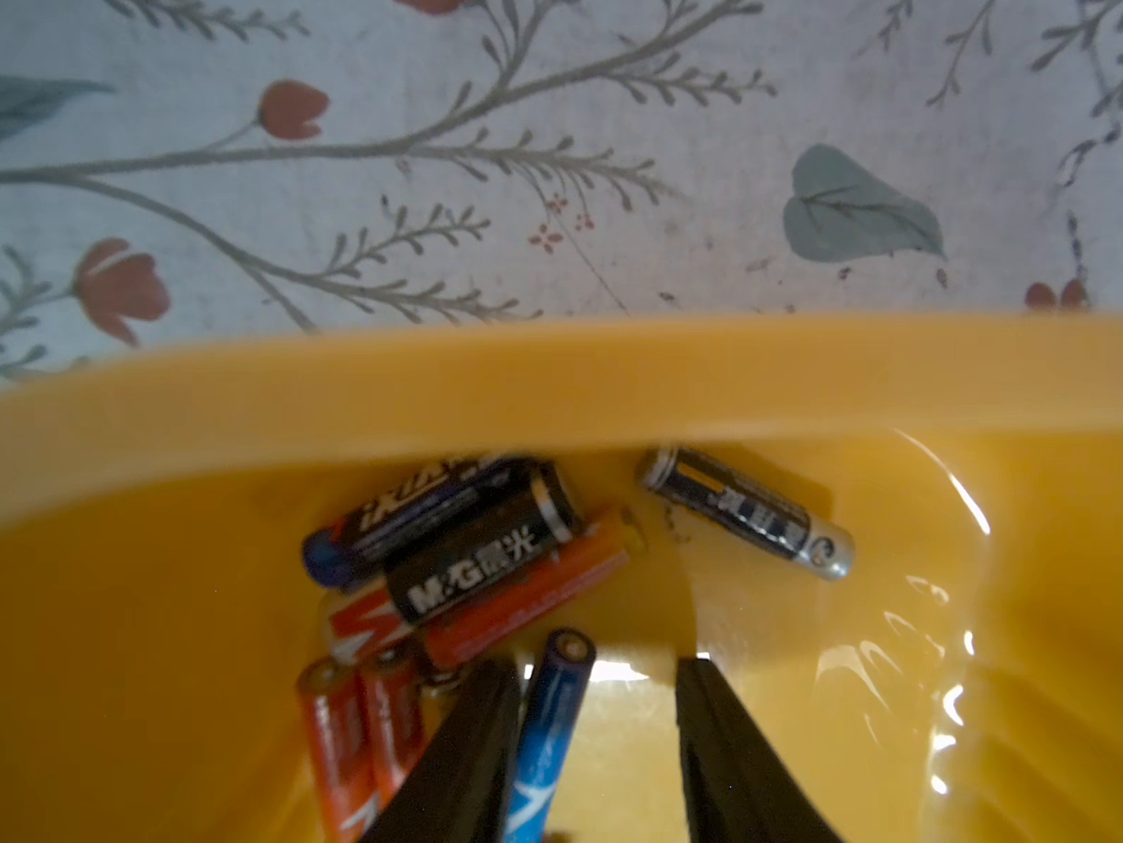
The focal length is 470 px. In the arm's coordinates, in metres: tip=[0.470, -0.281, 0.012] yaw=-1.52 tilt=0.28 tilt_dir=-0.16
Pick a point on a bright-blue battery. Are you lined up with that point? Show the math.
Bright-blue battery: at (552, 737)
Going straight down, the gripper lands at: (612, 683)
Offset right in the image ≈ -0.011 m
Offset up in the image ≈ -0.003 m
Image right, in the arm's axes = (cos(yaw), sin(yaw)) = (cos(-1.52), sin(-1.52)) = (0.051, -0.999)
Image up, in the arm's axes = (-sin(yaw), cos(yaw)) = (0.999, 0.051)
Move = offset right · image right + offset up · image up = -0.011 · (0.051, -0.999) + (-0.003) · (0.999, 0.051) = (-0.004, 0.011) m
Target = tip + move = (0.470, -0.281) + (-0.004, 0.011) = (0.466, -0.270) m
Distance to move = √((-0.004)² + 0.011²) = 0.012 m
Lined up (within 0.02 m)? 0.012 < 0.02, so yes
